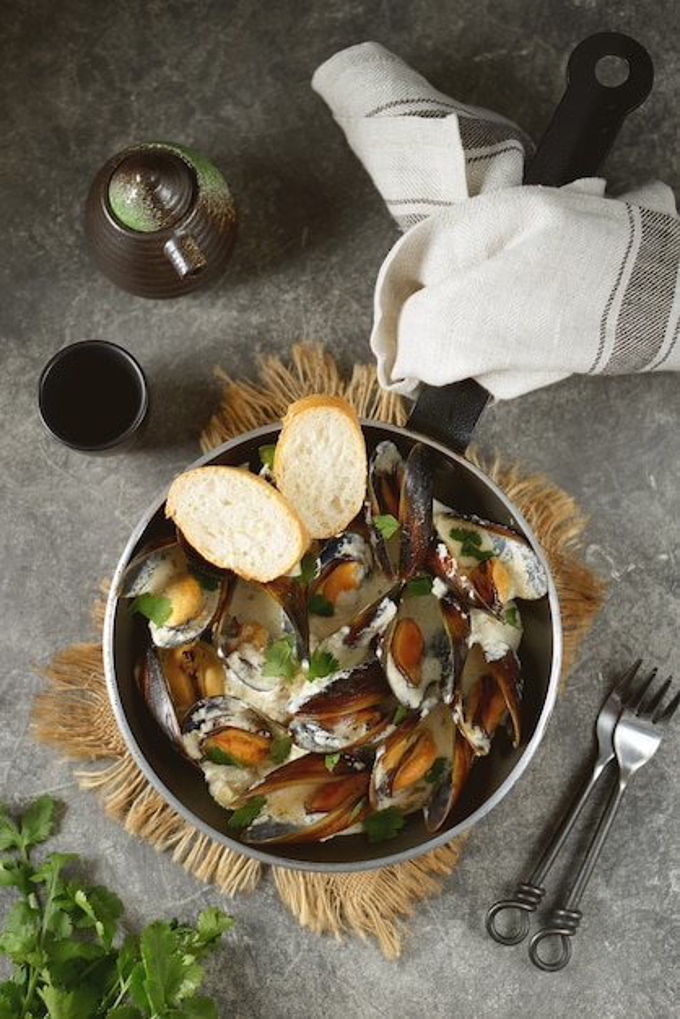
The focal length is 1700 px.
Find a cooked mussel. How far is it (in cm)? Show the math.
Pixel: (490, 682)
Endpoints: (482, 754), (508, 609)
Span in pixels = √((508 - 482)² + (754 - 609)²) = 147 px
Actual span ≈ 7.1 cm
Depth = focal length × actual span / span in pixels = 1700 × 7.1 / 147 = 82.1 cm
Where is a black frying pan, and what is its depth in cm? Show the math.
Pixel: (449, 484)
Endpoints: (248, 848), (638, 48)
Span in pixels = √((638 - 248)² + (848 - 48)²) = 890 px
Actual span ≈ 43.4 cm
Depth = focal length × actual span / span in pixels = 1700 × 43.4 / 890 = 82.9 cm
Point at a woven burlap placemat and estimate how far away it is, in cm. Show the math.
Pixel: (143, 806)
Endpoints: (187, 870), (402, 406)
Span in pixels = √((402 - 187)² + (870 - 406)²) = 511 px
Actual span ≈ 26.4 cm
Depth = focal length × actual span / span in pixels = 1700 × 26.4 / 511 = 87.8 cm
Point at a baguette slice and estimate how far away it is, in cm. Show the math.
Pixel: (322, 463)
Endpoints: (316, 394), (327, 536)
Span in pixels = √((327 - 316)² + (536 - 394)²) = 142 px
Actual span ≈ 6.8 cm
Depth = focal length × actual span / span in pixels = 1700 × 6.8 / 142 = 81.4 cm
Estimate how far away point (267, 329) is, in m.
0.901
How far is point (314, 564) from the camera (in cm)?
82.7
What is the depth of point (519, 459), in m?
0.896
